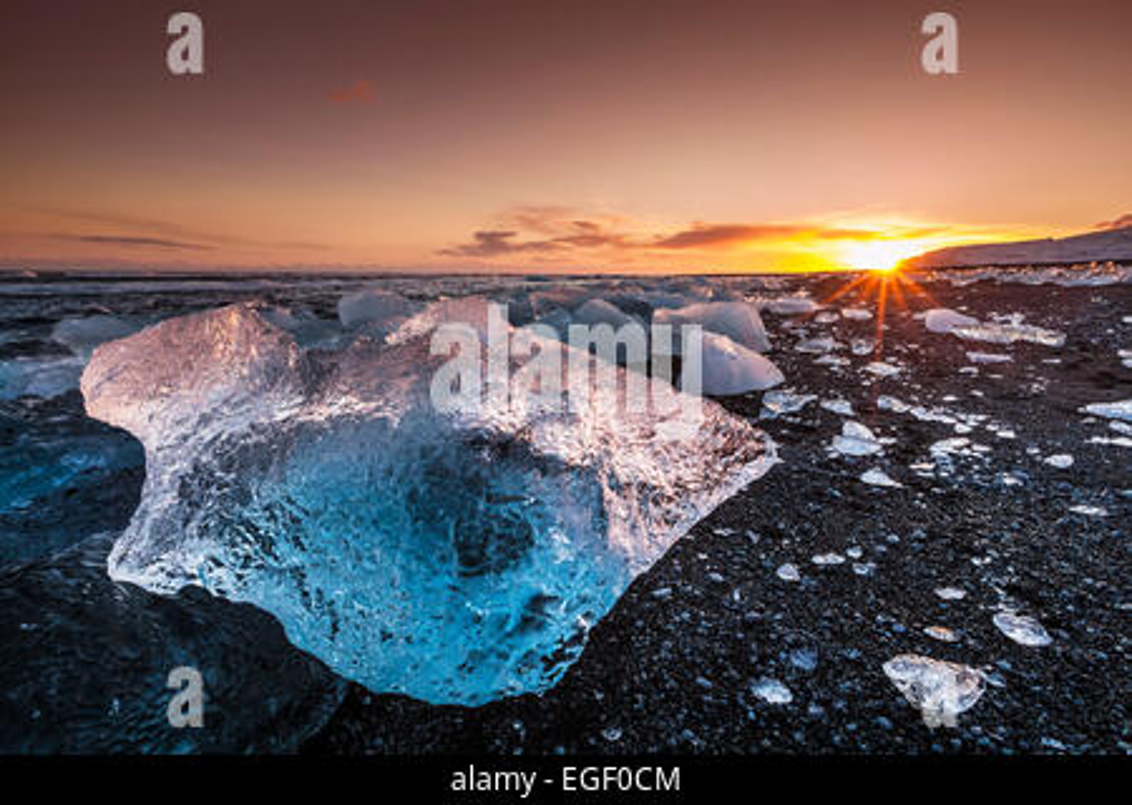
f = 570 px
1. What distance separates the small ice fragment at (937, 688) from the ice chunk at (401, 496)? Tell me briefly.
The small ice fragment at (937, 688) and the ice chunk at (401, 496) are 605 mm apart.
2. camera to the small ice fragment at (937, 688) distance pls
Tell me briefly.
In camera coordinates, the small ice fragment at (937, 688) has a depth of 583 mm.
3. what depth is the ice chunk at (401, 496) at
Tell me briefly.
The ice chunk at (401, 496) sits 661 mm from the camera.
